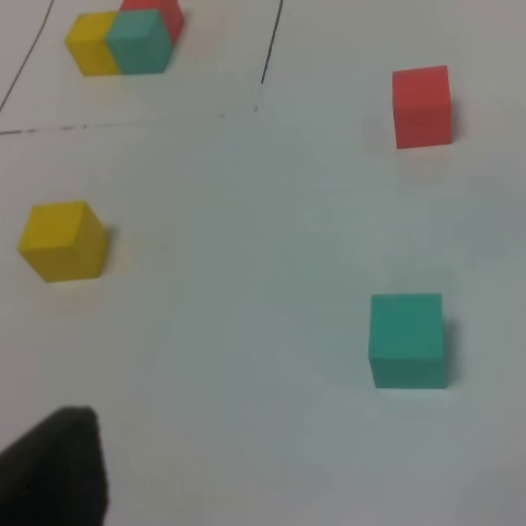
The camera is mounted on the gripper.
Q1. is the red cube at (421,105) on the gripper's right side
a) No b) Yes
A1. b

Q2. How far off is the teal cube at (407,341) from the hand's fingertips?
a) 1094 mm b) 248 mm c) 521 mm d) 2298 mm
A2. b

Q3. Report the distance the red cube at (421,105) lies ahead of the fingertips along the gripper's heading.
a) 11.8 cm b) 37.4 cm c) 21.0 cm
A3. b

